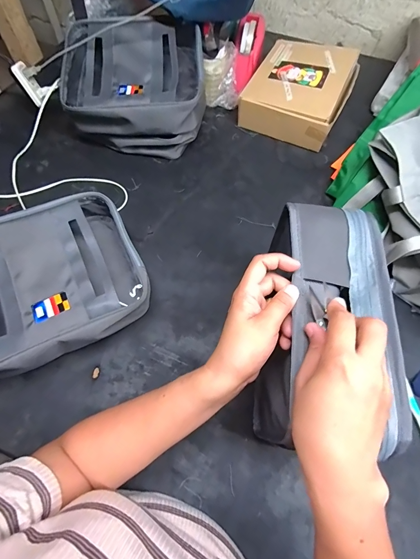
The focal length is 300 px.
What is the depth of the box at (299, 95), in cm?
69.9
